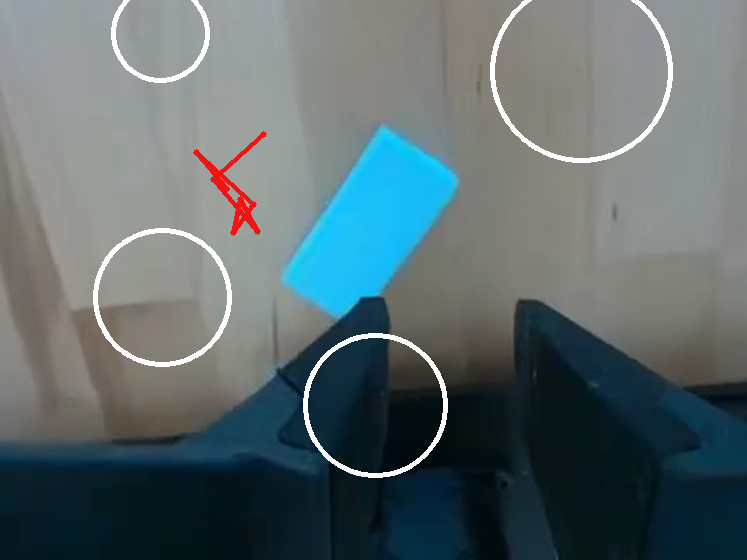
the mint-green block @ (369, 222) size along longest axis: 2.5 inches
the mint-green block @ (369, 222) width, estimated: 1.2 inches
